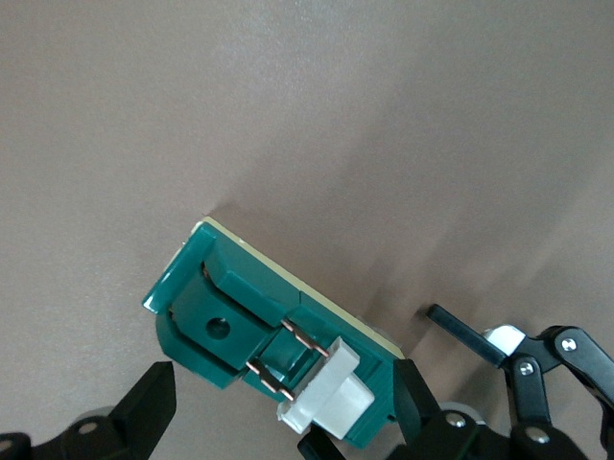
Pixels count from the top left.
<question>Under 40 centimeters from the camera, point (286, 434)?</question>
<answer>Yep</answer>
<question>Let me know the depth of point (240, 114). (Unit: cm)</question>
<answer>That's 16.2 centimeters.</answer>
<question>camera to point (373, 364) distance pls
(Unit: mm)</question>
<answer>Depth: 156 millimeters.</answer>
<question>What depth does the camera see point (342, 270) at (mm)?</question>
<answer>179 millimeters.</answer>
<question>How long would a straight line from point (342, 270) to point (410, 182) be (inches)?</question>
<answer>The distance is about 2.1 inches.</answer>
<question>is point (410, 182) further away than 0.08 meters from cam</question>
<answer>Yep</answer>
